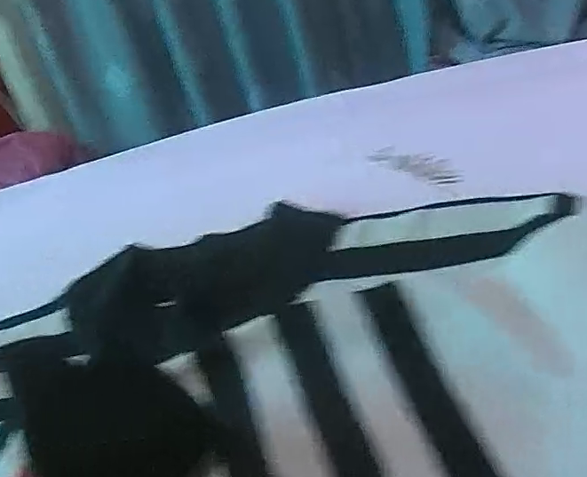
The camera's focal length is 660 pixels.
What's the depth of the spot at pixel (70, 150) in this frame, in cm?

It's roughly 160.0cm from the lens.

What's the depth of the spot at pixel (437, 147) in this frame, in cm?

It's roughly 40.8cm from the lens.

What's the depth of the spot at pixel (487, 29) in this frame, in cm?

It's roughly 136.7cm from the lens.

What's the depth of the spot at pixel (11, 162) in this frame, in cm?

It's roughly 151.2cm from the lens.

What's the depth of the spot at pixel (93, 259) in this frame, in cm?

It's roughly 41.0cm from the lens.

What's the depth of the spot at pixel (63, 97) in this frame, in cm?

It's roughly 156.8cm from the lens.

